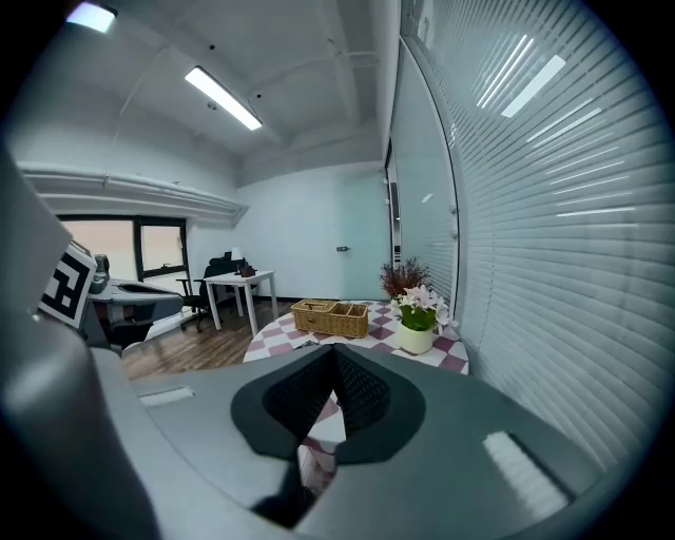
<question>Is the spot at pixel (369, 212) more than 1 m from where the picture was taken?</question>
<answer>yes</answer>
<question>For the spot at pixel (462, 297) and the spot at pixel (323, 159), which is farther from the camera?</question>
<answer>The spot at pixel (323, 159), it's more distant.</answer>
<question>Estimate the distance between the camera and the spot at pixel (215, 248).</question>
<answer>Its depth is about 2.76 m.</answer>
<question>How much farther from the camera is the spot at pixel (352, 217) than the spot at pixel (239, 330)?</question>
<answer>0.61 m behind.</answer>
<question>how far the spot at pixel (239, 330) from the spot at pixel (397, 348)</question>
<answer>The distance is about 2.25 m.</answer>
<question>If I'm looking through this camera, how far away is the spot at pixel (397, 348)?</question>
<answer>It's 0.48 m away.</answer>
